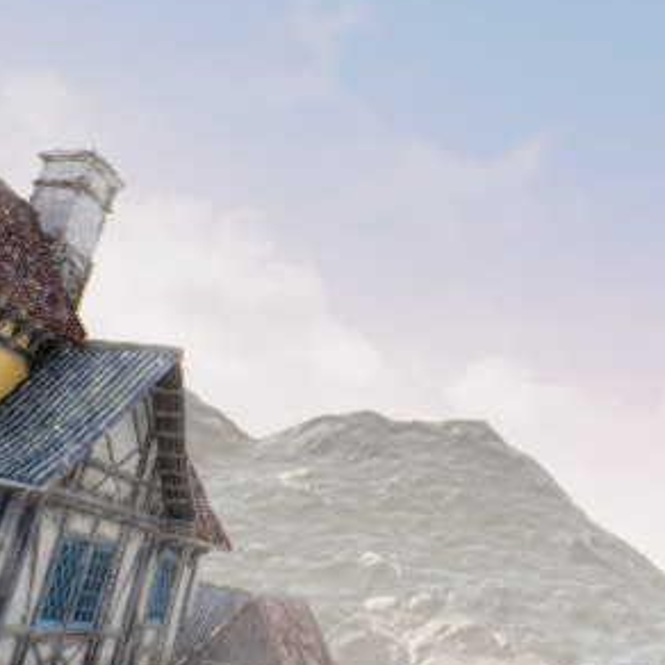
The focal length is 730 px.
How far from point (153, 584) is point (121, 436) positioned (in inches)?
208

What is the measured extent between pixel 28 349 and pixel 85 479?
2.77 m

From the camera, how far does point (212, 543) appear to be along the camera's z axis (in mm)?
19216

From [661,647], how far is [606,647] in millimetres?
7774

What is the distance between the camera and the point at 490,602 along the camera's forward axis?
7699cm

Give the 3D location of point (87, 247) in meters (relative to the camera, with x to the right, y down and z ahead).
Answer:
(-5.58, -2.03, 17.39)

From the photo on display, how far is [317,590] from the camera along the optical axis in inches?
3019

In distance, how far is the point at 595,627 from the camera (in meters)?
77.0

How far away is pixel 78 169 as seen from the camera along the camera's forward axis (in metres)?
17.2

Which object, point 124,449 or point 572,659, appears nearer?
point 124,449

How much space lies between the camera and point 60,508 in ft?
40.4

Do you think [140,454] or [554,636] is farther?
[554,636]

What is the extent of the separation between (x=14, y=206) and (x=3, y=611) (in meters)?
8.36

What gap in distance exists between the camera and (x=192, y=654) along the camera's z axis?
25.5 m

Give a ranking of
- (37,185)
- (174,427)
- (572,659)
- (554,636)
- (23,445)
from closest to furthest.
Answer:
(23,445)
(174,427)
(37,185)
(572,659)
(554,636)

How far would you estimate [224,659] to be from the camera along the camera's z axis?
25558 millimetres

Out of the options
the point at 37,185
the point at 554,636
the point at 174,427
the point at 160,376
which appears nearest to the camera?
the point at 160,376

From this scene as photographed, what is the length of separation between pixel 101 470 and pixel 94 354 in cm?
239

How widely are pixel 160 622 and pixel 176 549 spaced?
1.62m

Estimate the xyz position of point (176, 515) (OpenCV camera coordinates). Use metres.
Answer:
(-3.10, 3.70, 15.45)

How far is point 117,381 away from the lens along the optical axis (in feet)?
44.0

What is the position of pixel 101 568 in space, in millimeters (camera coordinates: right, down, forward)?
(-3986, 4112, 13482)
